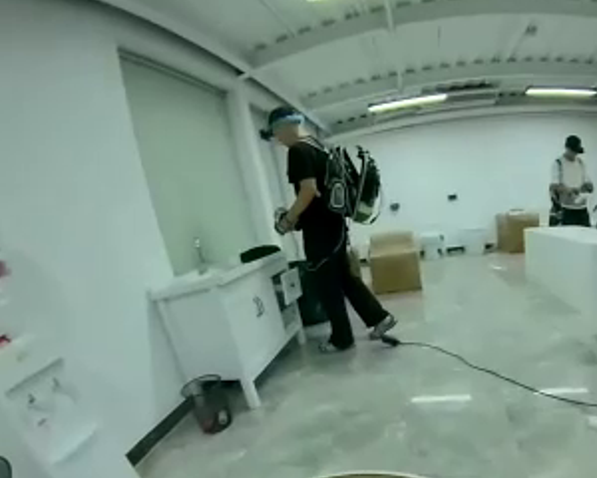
Looking through the camera, point <397, 190> is about 6.00 m away.
By my estimate, point <237, 82> is 3.42 m from the camera.
From the lens, point <126, 200> is about 1.71 m away.
Point <337, 249> appears at a camera distance of 2.11 m.
Relative to the camera, point <335, 124> sits at a depth of 6.19 m.
The picture puts point <196, 253> at a depth of 2.36 m.
From where the picture was taken, point <205, 216> is about 2.61 m away.
